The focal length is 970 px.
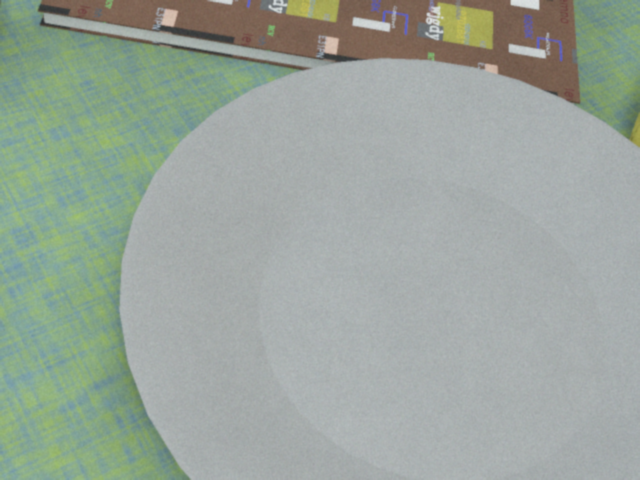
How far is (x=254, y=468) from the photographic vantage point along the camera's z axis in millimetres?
312

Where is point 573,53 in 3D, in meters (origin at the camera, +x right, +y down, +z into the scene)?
(0.120, -0.089, 0.459)

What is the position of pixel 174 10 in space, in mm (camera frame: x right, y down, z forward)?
(-67, -105, 442)

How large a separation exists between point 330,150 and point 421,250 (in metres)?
0.06

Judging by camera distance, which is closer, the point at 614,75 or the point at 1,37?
the point at 1,37

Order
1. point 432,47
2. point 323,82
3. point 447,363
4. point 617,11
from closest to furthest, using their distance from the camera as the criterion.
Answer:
point 447,363
point 323,82
point 432,47
point 617,11

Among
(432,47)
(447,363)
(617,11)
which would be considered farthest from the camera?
(617,11)

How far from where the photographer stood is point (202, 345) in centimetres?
34.0

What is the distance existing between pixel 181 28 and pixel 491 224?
0.16 m

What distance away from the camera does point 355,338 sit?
360 millimetres

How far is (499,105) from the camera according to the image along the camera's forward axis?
418 mm

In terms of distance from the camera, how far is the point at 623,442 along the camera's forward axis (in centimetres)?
34.3

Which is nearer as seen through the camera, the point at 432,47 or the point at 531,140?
the point at 531,140

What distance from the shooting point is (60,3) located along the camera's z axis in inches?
17.16

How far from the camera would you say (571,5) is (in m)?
0.48

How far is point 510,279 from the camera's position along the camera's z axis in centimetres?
38.4

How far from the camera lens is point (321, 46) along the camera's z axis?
0.44 meters

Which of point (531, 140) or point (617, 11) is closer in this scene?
point (531, 140)

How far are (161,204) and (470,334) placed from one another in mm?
126

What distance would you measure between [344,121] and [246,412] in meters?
0.14

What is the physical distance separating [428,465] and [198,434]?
81 mm

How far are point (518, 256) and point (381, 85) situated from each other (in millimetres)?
94

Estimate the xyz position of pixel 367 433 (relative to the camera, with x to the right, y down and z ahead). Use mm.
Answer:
(17, 68, 338)
